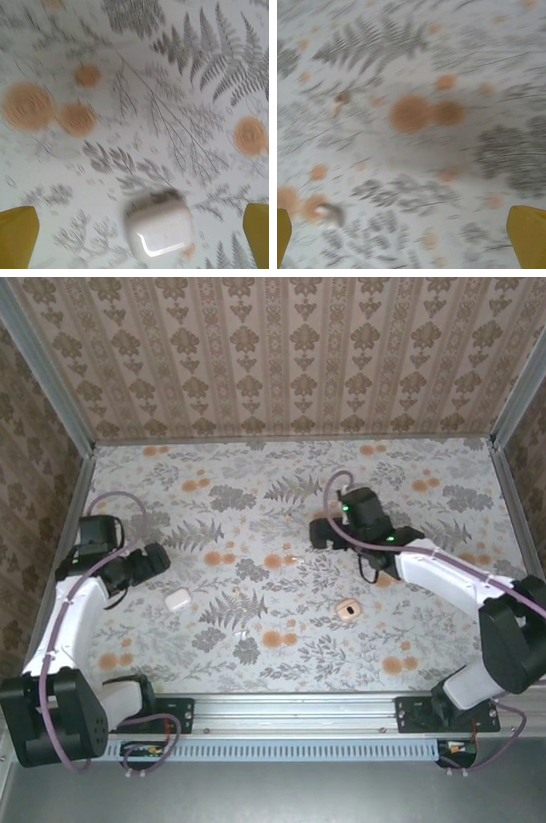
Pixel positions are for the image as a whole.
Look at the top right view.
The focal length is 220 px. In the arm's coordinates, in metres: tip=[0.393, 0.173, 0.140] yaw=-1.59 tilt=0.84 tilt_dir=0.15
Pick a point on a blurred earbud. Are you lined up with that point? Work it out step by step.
Blurred earbud: pixel (327, 213)
Where the gripper would land if it went straight down: (422, 220)
Gap right in the image ≈ -0.096 m
Gap up in the image ≈ 0.008 m
Image right, in the arm's axes = (cos(yaw), sin(yaw)) = (cos(-1.59), sin(-1.59)) = (-0.019, -1.000)
Image up, in the arm's axes = (-sin(yaw), cos(yaw)) = (1.000, -0.019)
Move = gap right × image right + gap up × image up = -0.096 × (-0.019, -1.000) + 0.008 × (1.000, -0.019) = (0.010, 0.096) m
New position = tip + move = (0.393, 0.173) + (0.010, 0.096) = (0.403, 0.269) m
Distance to move = √(0.010² + 0.096²) = 0.097 m
Lined up (within 0.02 m)? 0.097 ≥ 0.02, so no
